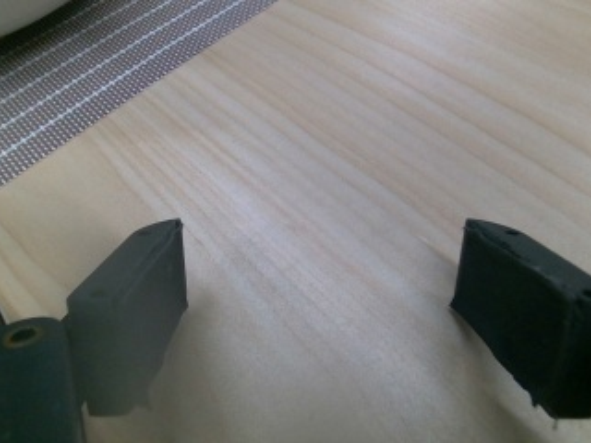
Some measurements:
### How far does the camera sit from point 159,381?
100 mm.

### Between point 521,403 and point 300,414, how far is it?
51 mm.

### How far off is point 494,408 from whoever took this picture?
93 mm.

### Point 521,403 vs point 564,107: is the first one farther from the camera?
Nope.

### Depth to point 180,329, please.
105 mm.

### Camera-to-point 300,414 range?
95 mm.

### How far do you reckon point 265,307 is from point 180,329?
23 mm.

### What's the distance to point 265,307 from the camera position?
108 mm.

